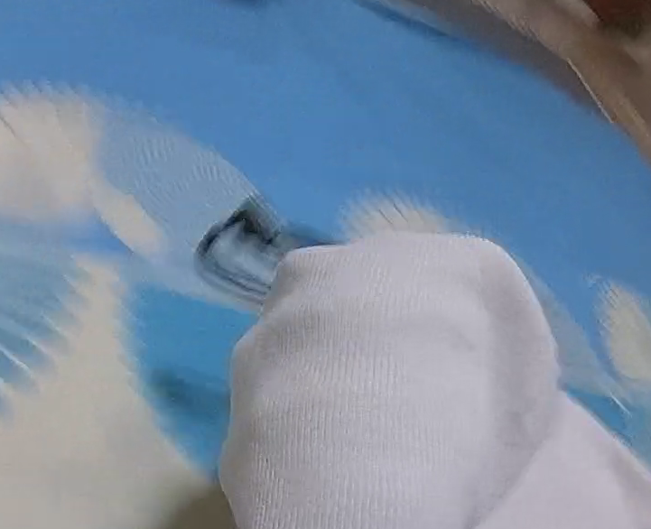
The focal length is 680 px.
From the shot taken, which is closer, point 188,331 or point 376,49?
point 188,331

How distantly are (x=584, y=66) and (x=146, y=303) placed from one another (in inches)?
53.85

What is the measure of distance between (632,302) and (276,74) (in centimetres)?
46.0

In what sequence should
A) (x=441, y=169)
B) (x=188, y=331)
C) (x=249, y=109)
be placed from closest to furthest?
(x=188, y=331) → (x=249, y=109) → (x=441, y=169)

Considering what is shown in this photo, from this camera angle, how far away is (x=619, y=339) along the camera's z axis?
0.625m

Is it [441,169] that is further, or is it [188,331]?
[441,169]

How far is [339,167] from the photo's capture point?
0.564 meters

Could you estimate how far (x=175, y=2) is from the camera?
0.640 meters

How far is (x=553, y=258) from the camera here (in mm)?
666

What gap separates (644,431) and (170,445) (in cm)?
43.5

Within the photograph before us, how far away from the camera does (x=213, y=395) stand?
33.3cm

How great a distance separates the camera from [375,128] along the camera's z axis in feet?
2.143

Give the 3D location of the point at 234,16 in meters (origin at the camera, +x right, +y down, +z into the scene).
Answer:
(-0.097, -0.267, 0.679)

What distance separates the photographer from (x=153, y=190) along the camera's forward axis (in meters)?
0.425

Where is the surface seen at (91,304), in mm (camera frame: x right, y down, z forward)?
(-121, 18, 334)

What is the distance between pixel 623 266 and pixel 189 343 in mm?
603

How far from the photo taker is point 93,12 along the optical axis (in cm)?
55.1

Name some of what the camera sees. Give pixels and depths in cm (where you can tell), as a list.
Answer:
- table (37, 89): 43.9 cm
- white sock (371, 423)
